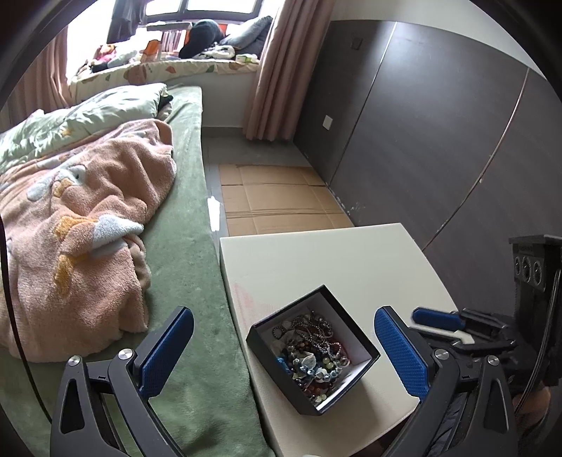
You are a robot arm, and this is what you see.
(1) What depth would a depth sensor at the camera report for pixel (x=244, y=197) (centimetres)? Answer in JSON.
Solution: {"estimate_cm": 112.7}
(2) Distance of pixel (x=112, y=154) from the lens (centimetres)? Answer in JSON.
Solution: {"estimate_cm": 29.0}
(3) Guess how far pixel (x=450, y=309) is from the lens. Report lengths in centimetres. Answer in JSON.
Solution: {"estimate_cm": 34.7}
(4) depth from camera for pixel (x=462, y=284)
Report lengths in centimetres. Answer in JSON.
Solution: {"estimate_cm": 59.2}
